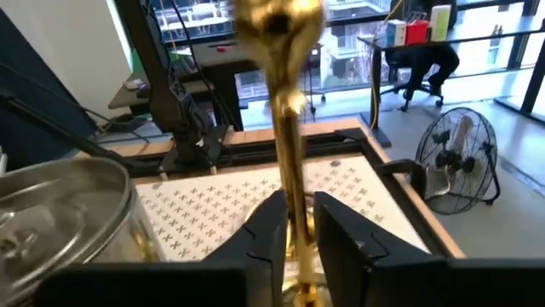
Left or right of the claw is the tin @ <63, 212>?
Left.

